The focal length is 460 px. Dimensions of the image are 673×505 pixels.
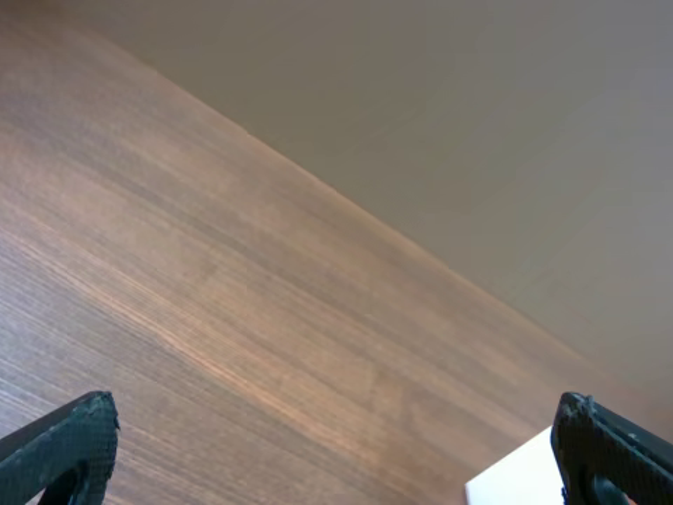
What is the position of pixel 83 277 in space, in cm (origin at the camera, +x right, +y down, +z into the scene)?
(-16.9, 1.6, 30.3)

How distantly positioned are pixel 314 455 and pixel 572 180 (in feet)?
1.543

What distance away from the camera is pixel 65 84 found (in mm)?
467

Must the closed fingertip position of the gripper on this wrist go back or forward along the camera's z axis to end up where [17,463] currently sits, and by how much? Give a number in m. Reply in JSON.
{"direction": "back", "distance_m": 0.028}

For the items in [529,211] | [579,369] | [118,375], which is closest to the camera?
[118,375]

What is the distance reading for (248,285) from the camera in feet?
1.278

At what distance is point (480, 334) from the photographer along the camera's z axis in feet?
1.814

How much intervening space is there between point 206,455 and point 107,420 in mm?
187

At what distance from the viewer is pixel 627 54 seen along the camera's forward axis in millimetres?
490

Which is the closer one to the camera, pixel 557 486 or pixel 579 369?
pixel 557 486

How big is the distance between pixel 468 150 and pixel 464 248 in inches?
5.55

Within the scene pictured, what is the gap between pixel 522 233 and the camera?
24.28 inches

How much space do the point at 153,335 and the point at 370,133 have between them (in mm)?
398

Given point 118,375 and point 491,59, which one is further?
point 491,59

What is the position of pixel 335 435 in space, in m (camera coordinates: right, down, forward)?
(0.000, 0.129, 0.319)

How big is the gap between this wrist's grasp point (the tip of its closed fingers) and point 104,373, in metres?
0.216

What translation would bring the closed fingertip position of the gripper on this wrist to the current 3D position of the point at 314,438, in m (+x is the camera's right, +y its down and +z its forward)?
(-0.014, 0.092, 0.213)

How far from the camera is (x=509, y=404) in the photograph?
472 mm

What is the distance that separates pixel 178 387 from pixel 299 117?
41.9 centimetres

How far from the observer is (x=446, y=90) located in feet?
1.805

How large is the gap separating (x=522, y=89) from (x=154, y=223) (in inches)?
17.08

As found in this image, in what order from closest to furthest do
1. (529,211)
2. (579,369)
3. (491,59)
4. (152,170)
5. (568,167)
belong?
1. (152,170)
2. (491,59)
3. (568,167)
4. (529,211)
5. (579,369)

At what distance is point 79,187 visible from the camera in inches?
14.39

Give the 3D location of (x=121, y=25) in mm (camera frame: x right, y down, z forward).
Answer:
(-282, -297, 594)

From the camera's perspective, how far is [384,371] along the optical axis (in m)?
0.401

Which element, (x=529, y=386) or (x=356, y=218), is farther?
(x=356, y=218)

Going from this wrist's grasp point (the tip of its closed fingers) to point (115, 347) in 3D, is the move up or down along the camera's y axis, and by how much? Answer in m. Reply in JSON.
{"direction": "down", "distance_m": 0.024}
